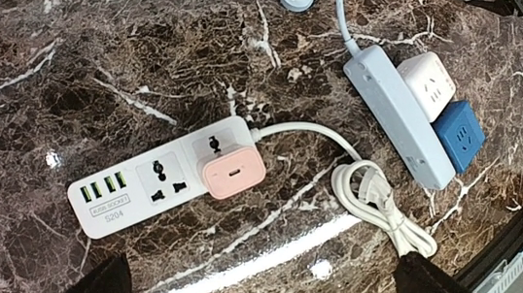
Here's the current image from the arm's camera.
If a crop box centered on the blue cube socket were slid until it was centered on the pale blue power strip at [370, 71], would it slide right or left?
left
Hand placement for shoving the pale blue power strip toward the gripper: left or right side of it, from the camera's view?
right
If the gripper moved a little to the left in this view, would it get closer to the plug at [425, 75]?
no
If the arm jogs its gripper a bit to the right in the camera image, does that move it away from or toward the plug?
toward
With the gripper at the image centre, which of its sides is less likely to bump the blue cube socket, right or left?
left
